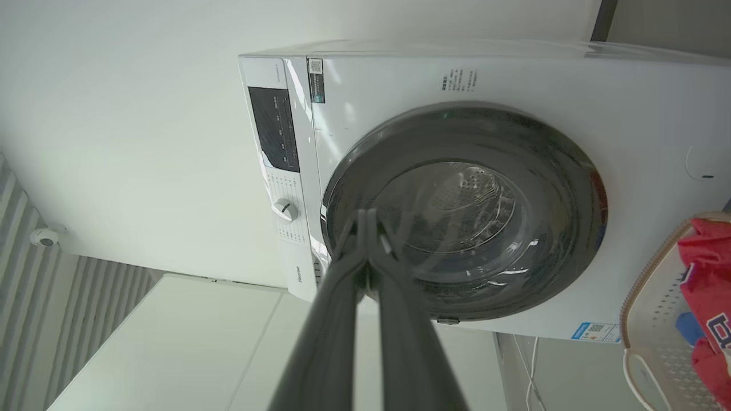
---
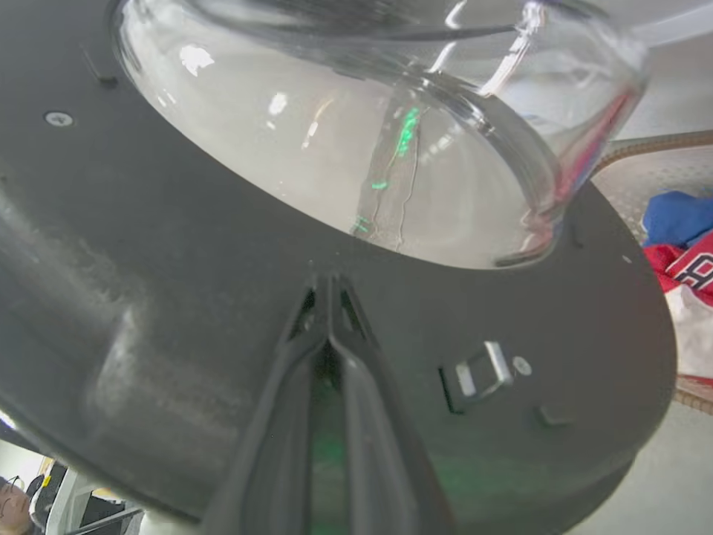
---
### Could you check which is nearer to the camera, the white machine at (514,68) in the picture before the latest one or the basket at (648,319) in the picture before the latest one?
white machine

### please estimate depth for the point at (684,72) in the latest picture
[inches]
13.8

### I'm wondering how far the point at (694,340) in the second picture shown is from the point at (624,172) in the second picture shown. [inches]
7.8

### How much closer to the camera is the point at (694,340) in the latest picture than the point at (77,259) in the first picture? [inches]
61.1

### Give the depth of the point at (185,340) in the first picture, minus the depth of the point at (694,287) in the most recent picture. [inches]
45.3

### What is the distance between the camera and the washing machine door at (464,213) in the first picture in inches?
22.4

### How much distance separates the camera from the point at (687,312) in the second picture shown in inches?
14.9

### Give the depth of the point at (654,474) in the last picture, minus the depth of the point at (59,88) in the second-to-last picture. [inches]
-27.7

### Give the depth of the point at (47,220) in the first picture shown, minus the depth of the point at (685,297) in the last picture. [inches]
53.2

